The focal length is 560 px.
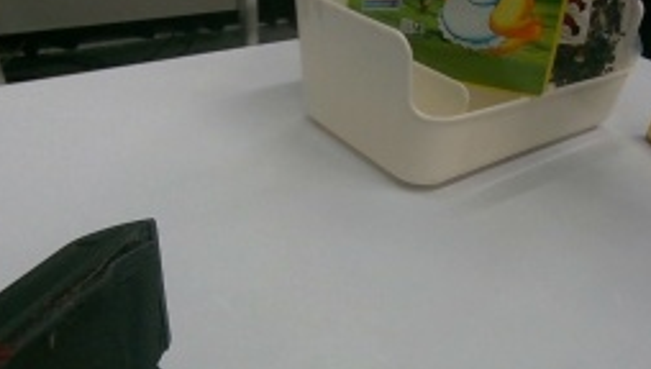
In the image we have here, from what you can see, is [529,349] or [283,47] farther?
[283,47]

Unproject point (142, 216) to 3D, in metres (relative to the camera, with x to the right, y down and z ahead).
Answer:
(-0.093, 0.017, 0.297)

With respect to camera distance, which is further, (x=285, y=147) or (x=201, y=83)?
(x=201, y=83)

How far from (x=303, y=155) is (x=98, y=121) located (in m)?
0.137

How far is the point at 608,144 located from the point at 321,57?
0.732ft

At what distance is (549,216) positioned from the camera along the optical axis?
31.5 cm

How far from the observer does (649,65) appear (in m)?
0.560

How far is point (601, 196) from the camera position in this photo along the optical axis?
13.26 inches

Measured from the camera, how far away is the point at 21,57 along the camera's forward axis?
79.60 inches

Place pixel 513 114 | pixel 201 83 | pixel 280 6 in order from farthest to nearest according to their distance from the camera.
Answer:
1. pixel 280 6
2. pixel 201 83
3. pixel 513 114

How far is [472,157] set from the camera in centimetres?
33.1

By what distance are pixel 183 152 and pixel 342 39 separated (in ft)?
0.390

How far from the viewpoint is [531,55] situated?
1.048 feet

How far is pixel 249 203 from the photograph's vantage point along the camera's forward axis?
1.019 feet

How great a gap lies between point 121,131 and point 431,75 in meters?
0.199

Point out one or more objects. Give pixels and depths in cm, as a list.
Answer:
- tray (403, 111): 30.3 cm

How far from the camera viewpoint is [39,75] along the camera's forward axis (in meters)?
1.938

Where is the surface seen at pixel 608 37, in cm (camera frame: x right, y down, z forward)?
(19.5, -10.2, 37.3)
